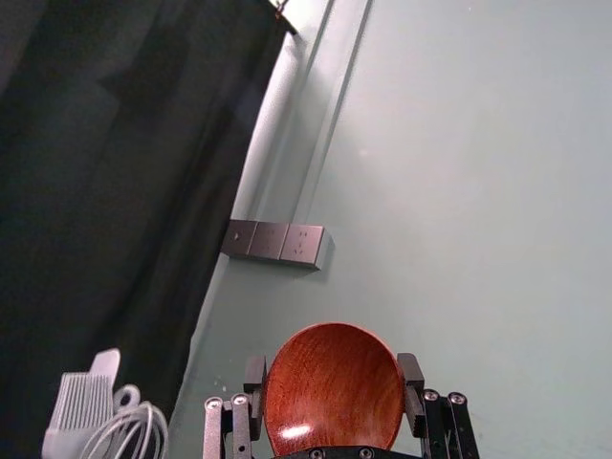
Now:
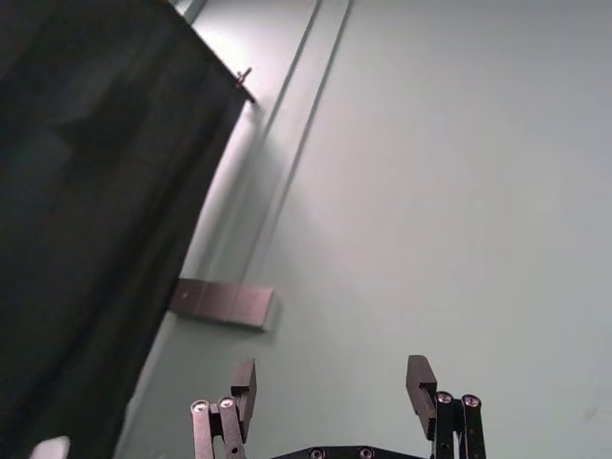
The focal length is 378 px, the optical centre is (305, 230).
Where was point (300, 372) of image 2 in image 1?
[354, 308]
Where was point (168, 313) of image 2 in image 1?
[221, 254]
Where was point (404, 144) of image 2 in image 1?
[463, 63]
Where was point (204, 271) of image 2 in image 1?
[254, 210]
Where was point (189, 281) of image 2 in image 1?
[240, 222]
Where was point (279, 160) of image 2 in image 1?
[325, 93]
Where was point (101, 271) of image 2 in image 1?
[155, 213]
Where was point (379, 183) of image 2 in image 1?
[434, 109]
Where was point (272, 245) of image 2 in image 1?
[320, 183]
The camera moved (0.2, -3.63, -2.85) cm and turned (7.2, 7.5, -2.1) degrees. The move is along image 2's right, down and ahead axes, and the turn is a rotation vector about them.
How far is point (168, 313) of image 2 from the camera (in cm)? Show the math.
Same point in image 1: (221, 254)
Lens distortion: small
Corrected for the turn = (221, 254) rotated by (-7.2, -7.5, 2.1) degrees = (164, 300)
Shift in y = 300 - 313 = -13 px
Pixels from centre = 300 - 230 = 70 px
Depth = (focal length * move down - pixels from centre * move ahead) / shift = (378 * (-3.63) - 70 * (-2.85)) / (-13) = (-1372.14 - (-199.5)) / (-13) = -1172.64 / (-13) = 90.2 cm
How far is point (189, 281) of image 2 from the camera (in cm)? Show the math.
Same point in image 1: (240, 222)
Lens distortion: small
Corrected for the turn = (240, 222) rotated by (-7.2, -7.5, 2.1) degrees = (187, 267)
Shift in y = 267 - 281 = -14 px
Pixels from centre = 267 - 230 = 37 px
Depth = (focal length * move down - pixels from centre * move ahead) / shift = (378 * (-3.63) - 37 * (-2.85)) / (-14) = (-1372.14 - (-105.45)) / (-14) = -1266.69 / (-14) = 90.5 cm
